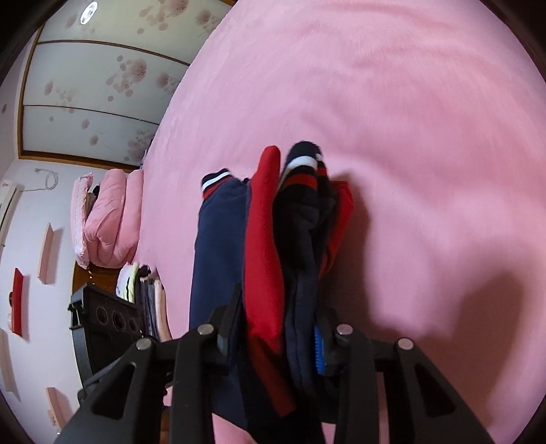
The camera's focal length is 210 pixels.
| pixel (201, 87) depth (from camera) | 49.4 cm |
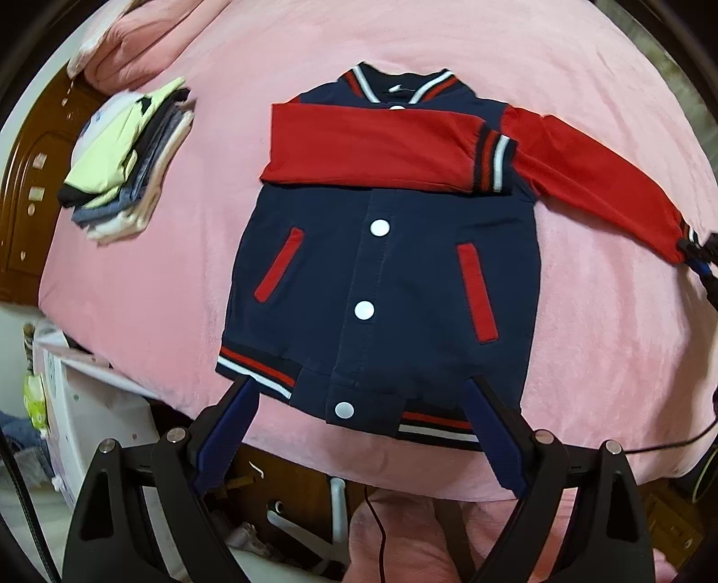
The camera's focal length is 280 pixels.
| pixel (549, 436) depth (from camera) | 6.6 cm |
